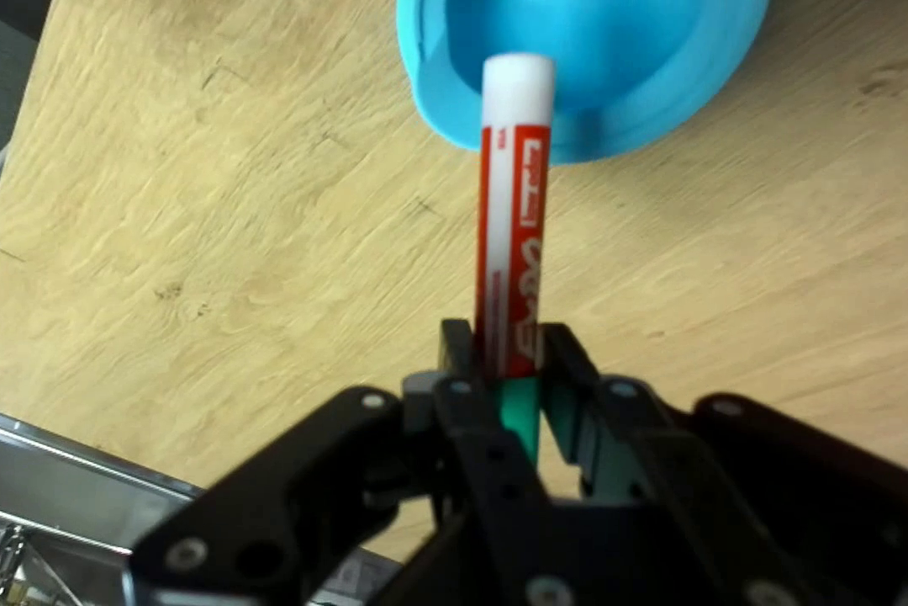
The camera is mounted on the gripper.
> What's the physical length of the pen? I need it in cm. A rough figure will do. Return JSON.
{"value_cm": 8}
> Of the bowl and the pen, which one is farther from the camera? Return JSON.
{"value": "bowl"}
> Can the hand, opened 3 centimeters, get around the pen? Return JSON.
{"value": true}
